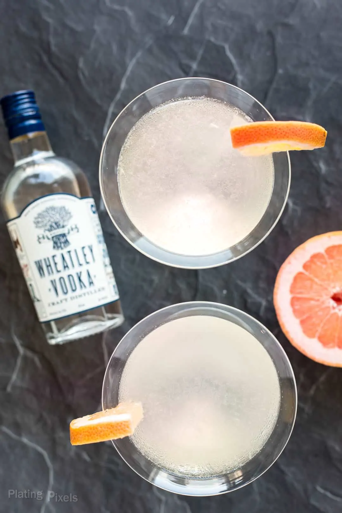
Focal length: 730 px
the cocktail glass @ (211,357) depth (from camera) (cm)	43.9
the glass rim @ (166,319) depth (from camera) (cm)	45.0
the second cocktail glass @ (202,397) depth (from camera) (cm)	44.0
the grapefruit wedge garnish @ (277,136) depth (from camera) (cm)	40.1
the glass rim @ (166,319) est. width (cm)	12.0
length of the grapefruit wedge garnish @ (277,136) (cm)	5.2
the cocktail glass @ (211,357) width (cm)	11.9
